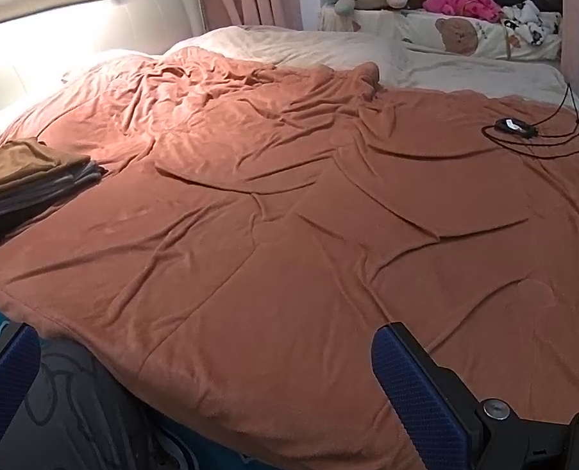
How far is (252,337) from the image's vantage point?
1.441 ft

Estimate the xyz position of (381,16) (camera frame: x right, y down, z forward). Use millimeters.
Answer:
(450, -959, 1657)

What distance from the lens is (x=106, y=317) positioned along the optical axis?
45.8cm

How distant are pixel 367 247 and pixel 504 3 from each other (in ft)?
5.596

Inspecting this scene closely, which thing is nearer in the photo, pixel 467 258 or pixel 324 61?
pixel 467 258

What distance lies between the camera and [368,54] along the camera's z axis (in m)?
1.367

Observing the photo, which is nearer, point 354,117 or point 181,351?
point 181,351

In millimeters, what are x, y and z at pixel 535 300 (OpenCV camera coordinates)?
(321, 84, 461)

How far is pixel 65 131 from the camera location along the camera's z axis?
3.183ft

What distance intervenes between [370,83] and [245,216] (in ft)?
2.168

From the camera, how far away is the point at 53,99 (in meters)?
1.027

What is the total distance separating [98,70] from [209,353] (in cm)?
112.3

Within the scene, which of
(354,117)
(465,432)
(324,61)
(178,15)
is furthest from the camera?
(178,15)

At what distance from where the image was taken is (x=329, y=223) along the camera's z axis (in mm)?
619

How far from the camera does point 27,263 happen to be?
0.546m

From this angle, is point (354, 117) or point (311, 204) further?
point (354, 117)

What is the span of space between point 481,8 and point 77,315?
1.924 metres

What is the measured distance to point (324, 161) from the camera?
0.805 m

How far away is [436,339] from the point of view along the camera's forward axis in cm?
42.2

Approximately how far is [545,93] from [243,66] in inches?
41.63

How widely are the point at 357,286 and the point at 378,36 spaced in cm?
155.6

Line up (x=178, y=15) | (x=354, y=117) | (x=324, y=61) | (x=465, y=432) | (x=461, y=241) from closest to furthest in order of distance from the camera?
(x=465, y=432) → (x=461, y=241) → (x=354, y=117) → (x=324, y=61) → (x=178, y=15)

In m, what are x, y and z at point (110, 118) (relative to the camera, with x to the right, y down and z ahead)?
(-0.492, -0.328, 1.053)
